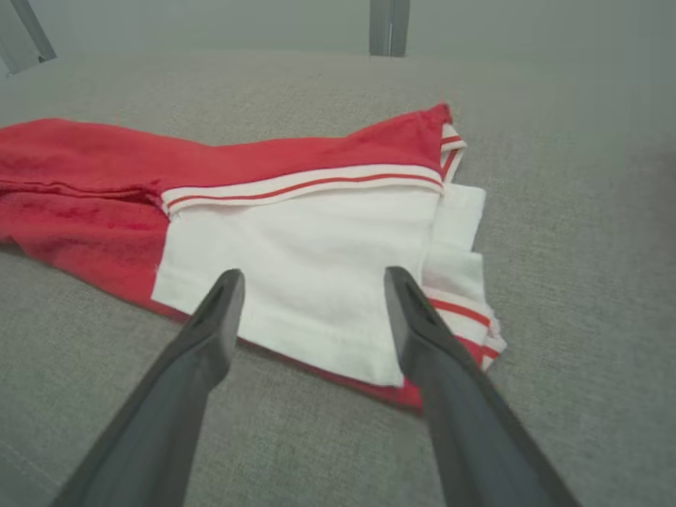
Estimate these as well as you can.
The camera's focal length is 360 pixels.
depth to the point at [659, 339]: 168 mm.
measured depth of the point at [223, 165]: 225 mm.
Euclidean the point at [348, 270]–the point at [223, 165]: 116 mm.
